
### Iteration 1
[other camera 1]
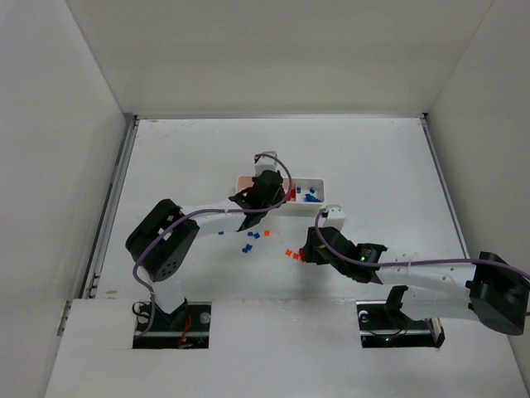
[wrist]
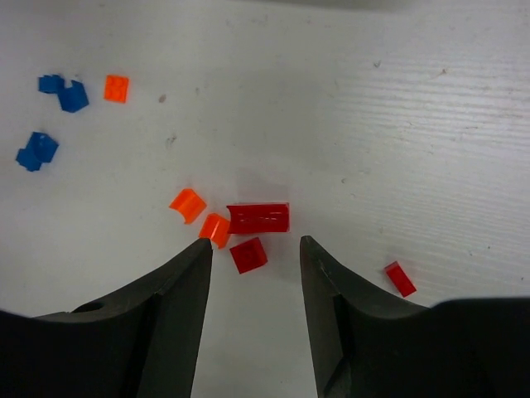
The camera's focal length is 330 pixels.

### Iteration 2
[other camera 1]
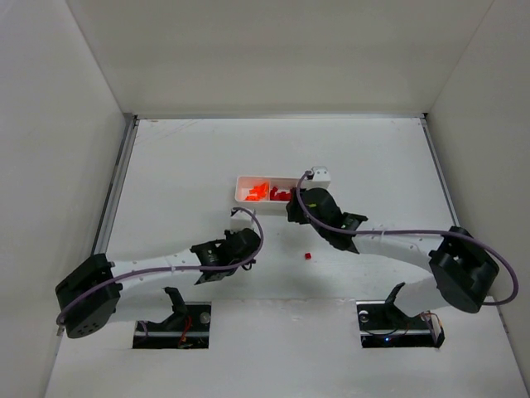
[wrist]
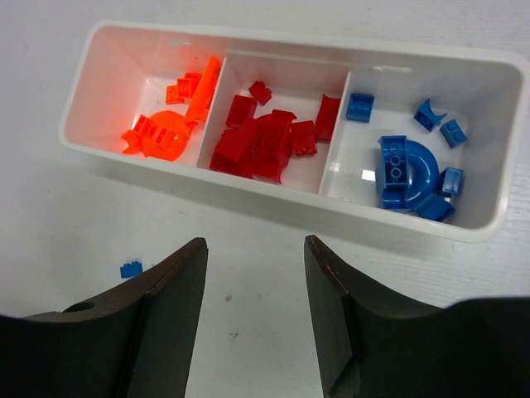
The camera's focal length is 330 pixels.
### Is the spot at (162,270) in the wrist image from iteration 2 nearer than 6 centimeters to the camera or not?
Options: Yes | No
No

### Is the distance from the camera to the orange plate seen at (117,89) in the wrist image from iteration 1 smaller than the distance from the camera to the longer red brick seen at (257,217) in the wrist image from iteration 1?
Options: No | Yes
No

